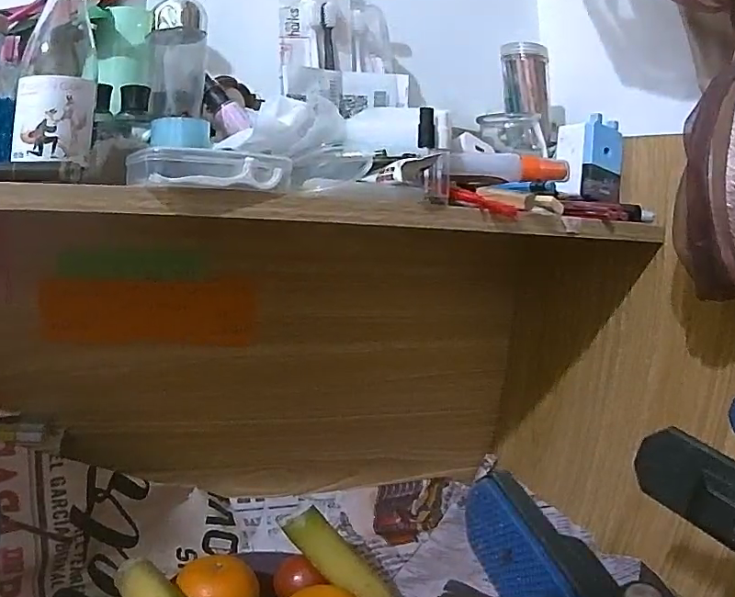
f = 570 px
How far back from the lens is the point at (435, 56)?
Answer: 60.3 cm.
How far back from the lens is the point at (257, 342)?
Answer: 54.7 cm.
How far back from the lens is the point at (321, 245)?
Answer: 56.0 cm.
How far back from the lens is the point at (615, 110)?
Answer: 56.7 cm.
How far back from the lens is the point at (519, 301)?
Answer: 65.8 cm.
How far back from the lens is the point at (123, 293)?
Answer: 48.3 cm.
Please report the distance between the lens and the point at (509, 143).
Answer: 51.0 cm.
